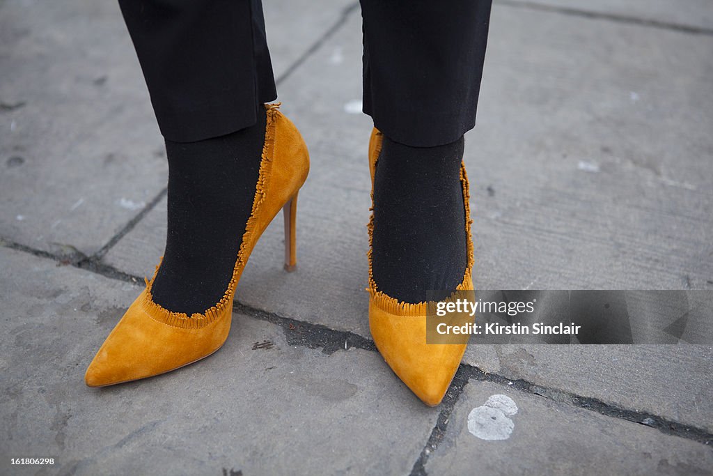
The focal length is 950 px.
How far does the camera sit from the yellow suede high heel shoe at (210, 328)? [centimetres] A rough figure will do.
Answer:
68 centimetres
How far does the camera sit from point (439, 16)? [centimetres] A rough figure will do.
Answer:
60 centimetres
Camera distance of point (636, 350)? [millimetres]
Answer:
707 millimetres
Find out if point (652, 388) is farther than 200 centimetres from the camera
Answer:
No
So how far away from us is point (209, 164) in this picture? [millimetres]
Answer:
658 millimetres
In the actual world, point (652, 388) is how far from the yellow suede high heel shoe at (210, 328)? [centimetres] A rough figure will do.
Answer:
32 centimetres
